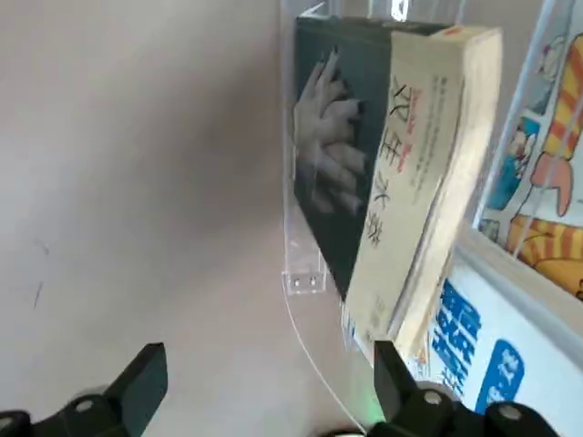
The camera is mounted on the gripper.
Operator: What's the left-right, up-down, front-back correction to get the jaws on the book at pixel 395,106? No need to be exact. Tell me briefly.
Robot: Approximately 5cm to the right, 10cm up and 1cm forward.
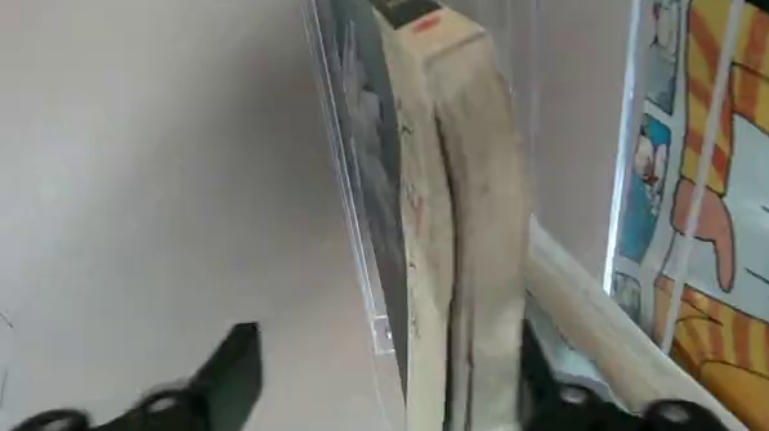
Operator: What's the left-right, up-down, front-back correction to get the jaws on the comic-cover book at pixel 751,314? No need to be exact. Tell me briefly.
Robot: Approximately 9cm to the right, 2cm up and 4cm back.
